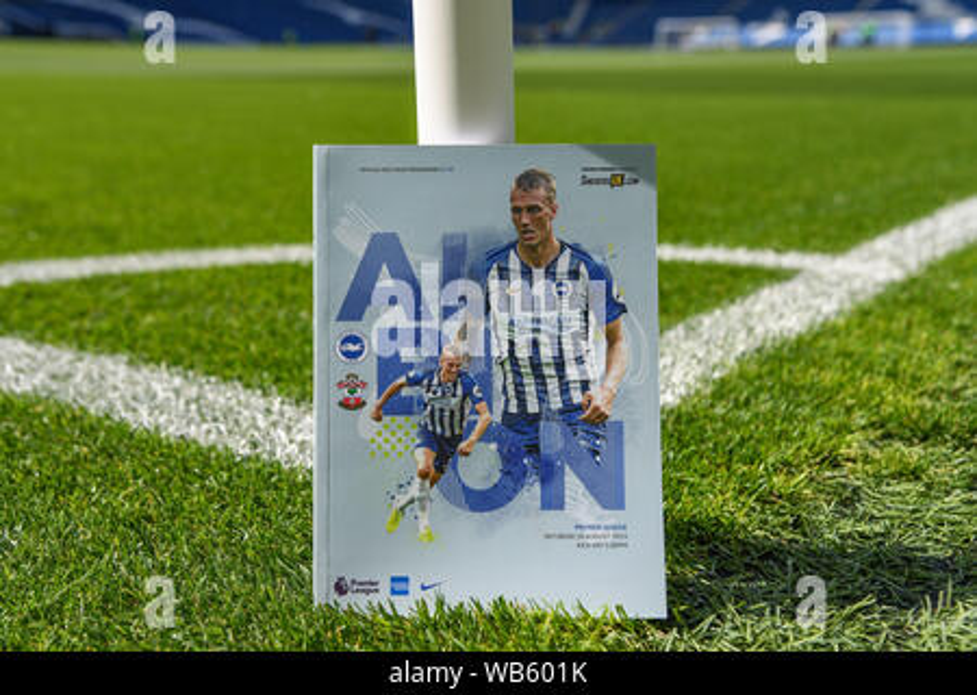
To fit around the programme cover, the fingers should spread 17.3 cm.
